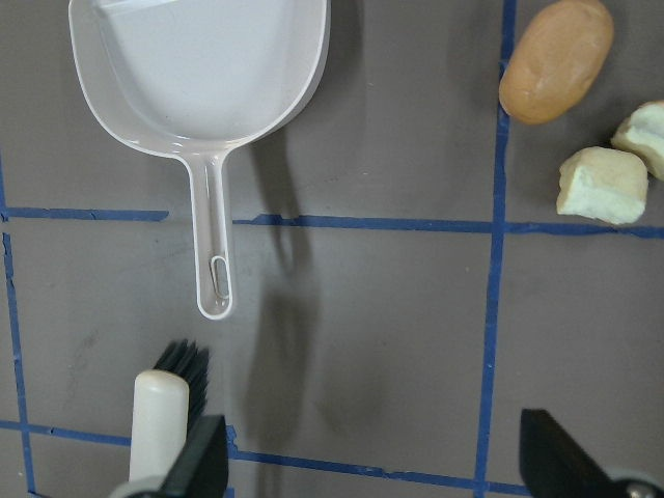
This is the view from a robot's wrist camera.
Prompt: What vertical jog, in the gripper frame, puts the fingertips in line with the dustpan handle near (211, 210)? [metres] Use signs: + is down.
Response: -0.064

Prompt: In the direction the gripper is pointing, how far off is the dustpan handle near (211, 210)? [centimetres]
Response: 22.3

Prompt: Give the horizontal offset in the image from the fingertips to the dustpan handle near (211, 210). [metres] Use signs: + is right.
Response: -0.108

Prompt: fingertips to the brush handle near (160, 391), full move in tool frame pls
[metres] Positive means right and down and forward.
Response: (-0.136, 0.064, 0.177)

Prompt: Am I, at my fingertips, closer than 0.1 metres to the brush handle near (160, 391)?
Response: No.

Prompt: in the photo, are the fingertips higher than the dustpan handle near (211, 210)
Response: No.

